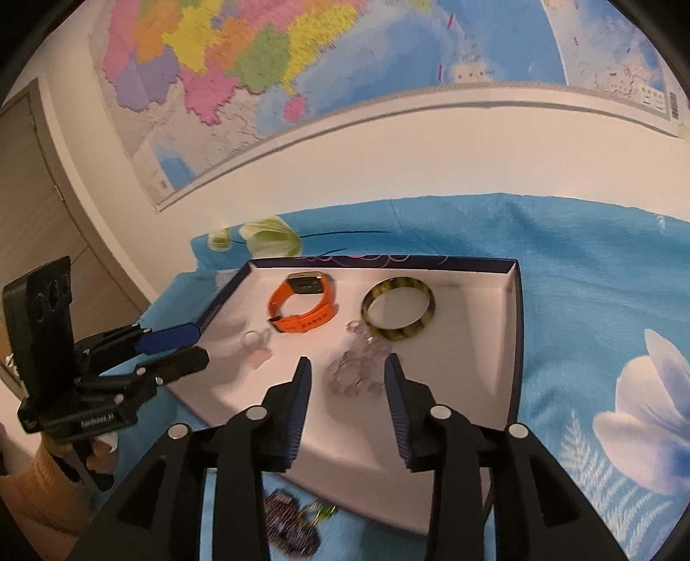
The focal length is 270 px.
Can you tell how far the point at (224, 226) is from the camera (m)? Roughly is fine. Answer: 0.45 m or so.
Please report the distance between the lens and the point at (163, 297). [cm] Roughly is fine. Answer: 43 cm from the camera.
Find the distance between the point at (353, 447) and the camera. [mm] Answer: Estimated at 147 mm.
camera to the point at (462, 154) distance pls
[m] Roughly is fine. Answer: It's 0.21 m away.
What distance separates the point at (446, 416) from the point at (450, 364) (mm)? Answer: They're about 98 mm apart.
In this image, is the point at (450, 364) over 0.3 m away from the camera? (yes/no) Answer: No
